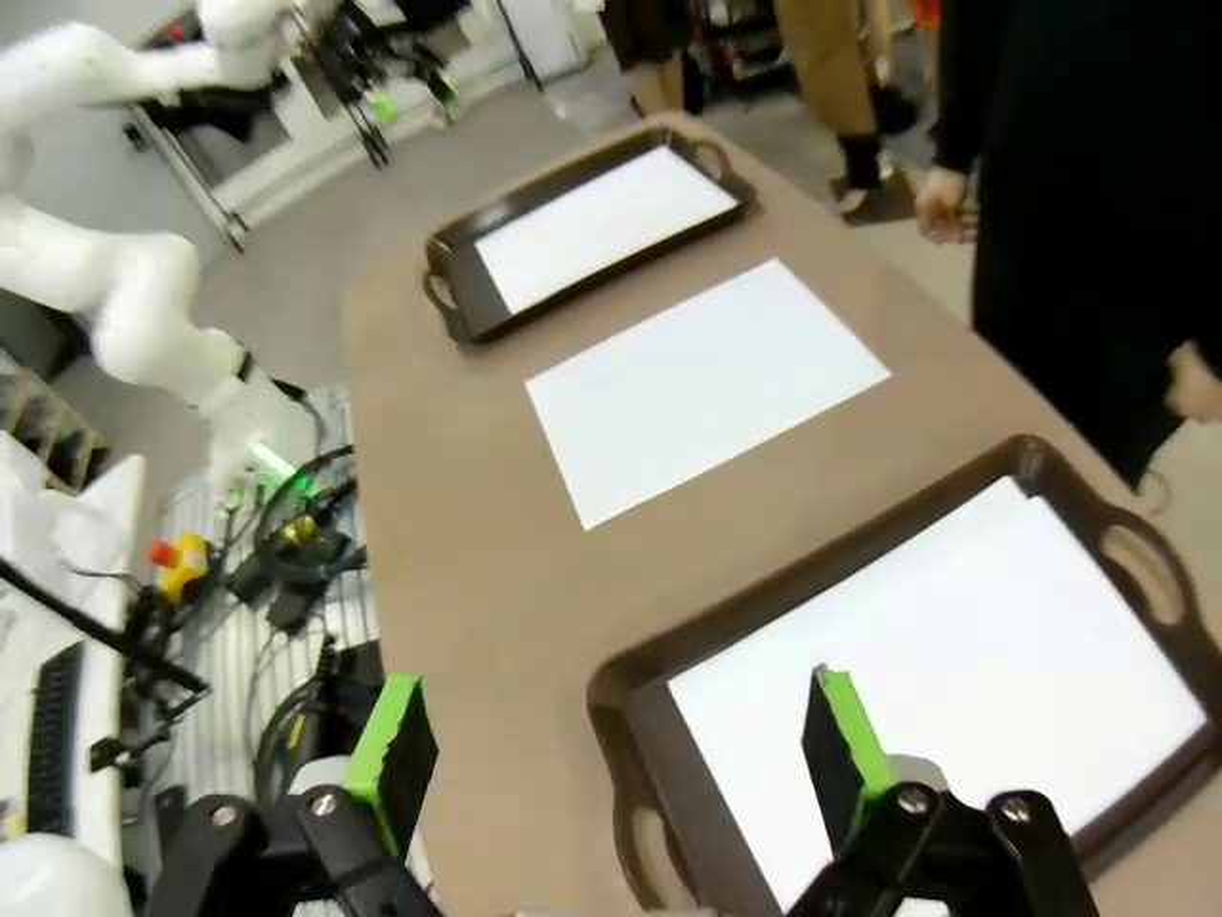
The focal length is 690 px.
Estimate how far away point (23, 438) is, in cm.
269.8
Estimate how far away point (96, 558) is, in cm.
95.0
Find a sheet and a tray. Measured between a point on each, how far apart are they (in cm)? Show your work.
Sheet: at (732, 367), depth ≈ 61.7 cm
Tray: at (659, 774), depth ≈ 42.4 cm
Difference across the image ≈ 30.5 cm
Depth difference = 61.7 - 42.4 = 19.3 cm
Straight-line distance = √(difference across the image² + depth difference²) = √(30.5² + 19.3²) = 36.1 cm
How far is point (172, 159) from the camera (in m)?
3.831
